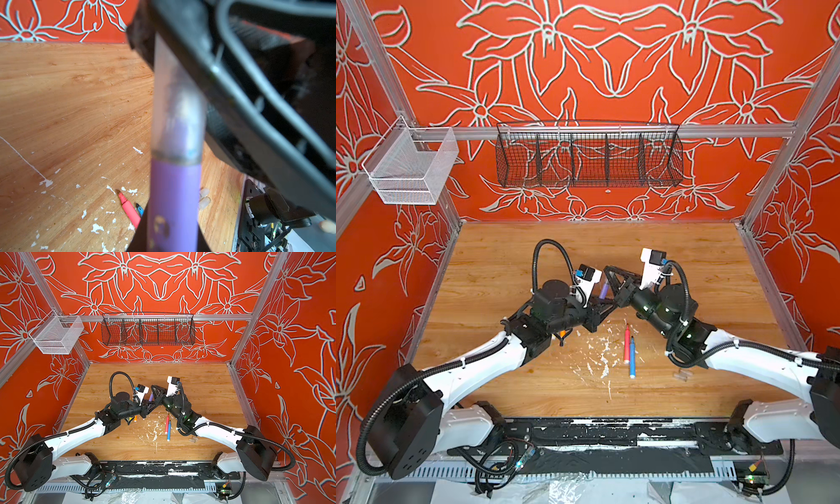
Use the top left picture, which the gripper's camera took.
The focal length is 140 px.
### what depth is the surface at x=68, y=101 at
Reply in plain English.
Seen from the camera, the surface at x=68, y=101 lies at a depth of 33.4 centimeters.

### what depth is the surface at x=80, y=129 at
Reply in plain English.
Seen from the camera, the surface at x=80, y=129 lies at a depth of 31.0 centimeters.

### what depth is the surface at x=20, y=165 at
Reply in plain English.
Seen from the camera, the surface at x=20, y=165 lies at a depth of 22.7 centimeters.

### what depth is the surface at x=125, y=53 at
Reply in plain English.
Seen from the camera, the surface at x=125, y=53 lies at a depth of 60.0 centimeters.

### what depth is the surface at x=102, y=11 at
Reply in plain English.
Seen from the camera, the surface at x=102, y=11 lies at a depth of 50.3 centimeters.

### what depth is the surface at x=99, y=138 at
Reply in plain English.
Seen from the camera, the surface at x=99, y=138 lies at a depth of 31.9 centimeters.

